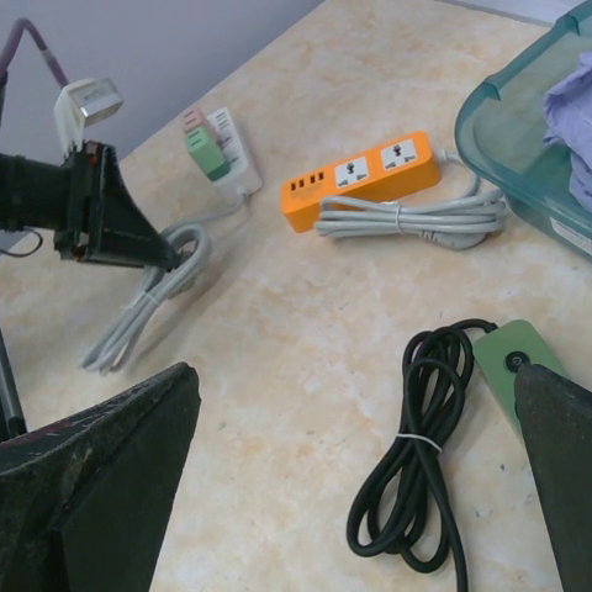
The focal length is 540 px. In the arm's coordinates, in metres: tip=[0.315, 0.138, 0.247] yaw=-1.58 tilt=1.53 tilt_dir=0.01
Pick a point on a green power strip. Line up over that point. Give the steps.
Green power strip: pixel (511, 348)
Going straight down, the gripper lands at: (488, 556)
Error right in the image ≈ 0.036 m
Error up in the image ≈ 0.122 m
Image right, in the arm's axes = (cos(yaw), sin(yaw)) = (cos(-1.58), sin(-1.58)) = (-0.009, -1.000)
Image up, in the arm's axes = (-sin(yaw), cos(yaw)) = (1.000, -0.009)
Move = error right · image right + error up · image up = 0.036 · (-0.009, -1.000) + 0.122 · (1.000, -0.009) = (0.122, -0.037) m
New position = tip + move = (0.315, 0.138) + (0.122, -0.037) = (0.437, 0.101) m
Length of the move = √(0.122² + (-0.037)²) = 0.127 m
Lined up to begin with (within 0.02 m)? 0.127 ≥ 0.02, so no
